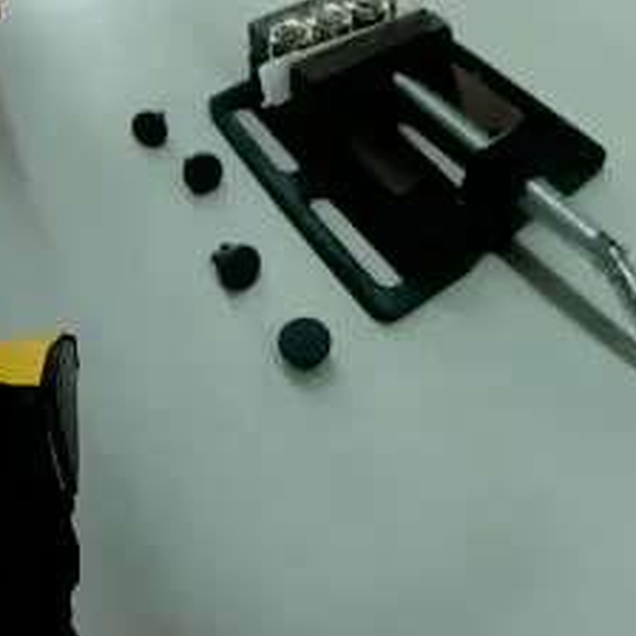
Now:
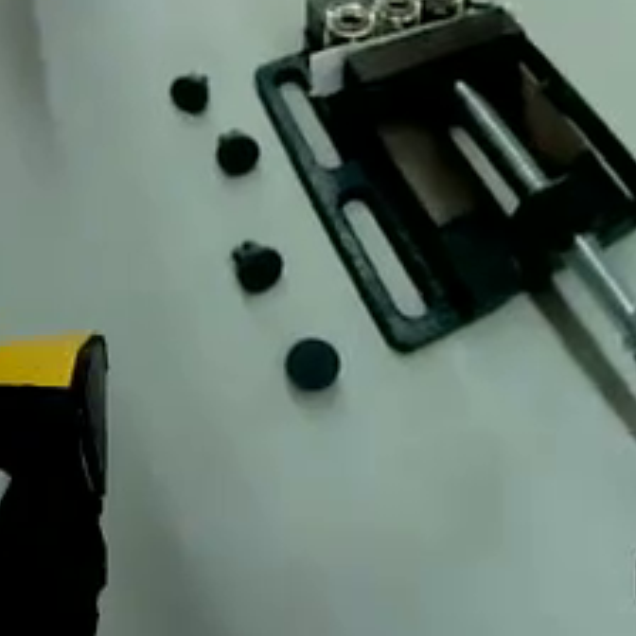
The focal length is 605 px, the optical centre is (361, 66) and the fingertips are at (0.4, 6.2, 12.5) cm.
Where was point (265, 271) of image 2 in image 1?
[244, 268]
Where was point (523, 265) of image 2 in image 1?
[486, 228]
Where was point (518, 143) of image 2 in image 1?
[458, 115]
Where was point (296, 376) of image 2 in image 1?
[289, 355]
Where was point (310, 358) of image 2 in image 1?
[301, 336]
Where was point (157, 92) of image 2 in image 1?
[119, 129]
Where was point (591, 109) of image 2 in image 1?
[523, 90]
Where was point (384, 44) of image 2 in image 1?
[324, 50]
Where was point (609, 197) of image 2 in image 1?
[553, 153]
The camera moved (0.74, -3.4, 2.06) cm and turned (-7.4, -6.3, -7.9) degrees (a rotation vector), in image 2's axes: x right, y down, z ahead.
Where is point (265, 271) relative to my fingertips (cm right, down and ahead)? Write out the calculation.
Match in image 1: (244, 268)
Lens distortion: small
Corrected for the turn = (244, 268) rotated by (7.4, 6.3, 7.9) degrees = (294, 169)
Disparity in y = 169 - 271 = -102 px
Pixels from centre = 169 - 66 = 103 px
Depth = (focal length * move down - pixels from centre * move ahead) / disparity = (605 * (-3.4) - 103 * 2.06) / (-102) = (-2057 - 212.18) / (-102) = -2269.18 / (-102) = 22.2 cm
Right of the camera ≈ -3.7 cm
Down from the camera ≈ 7.9 cm
Offset = (right, down, depth) - fingertips = (-3.7, 7.9, 22.2) - (0.4, 6.2, 12.5) = (-4.1, 1.7, 9.7) cm
Is that point where the fingertips would close? no
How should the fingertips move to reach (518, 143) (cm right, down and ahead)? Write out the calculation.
Match in image 1: (458, 115)
Lens distortion: small
Corrected for the turn = (458, 115) rotated by (7.4, 6.3, 7.9) degrees = (525, 55)
Disparity in y = 55 - 143 = -88 px
Pixels from centre = 55 - 66 = -11 px
Depth = (focal length * move down - pixels from centre * move ahead) / disparity = (605 * (-3.4) - (-11) * 2.06) / (-88) = (-2057 - (-22.66)) / (-88) = -2034.34 / (-88) = 23.1 cm
Right of the camera ≈ 6.2 cm
Down from the camera ≈ 3.0 cm
Offset = (right, down, depth) - fingertips = (6.2, 3.0, 23.1) - (0.4, 6.2, 12.5) = (5.8, -3.2, 10.6) cm
Is that point where the fingertips would close? no
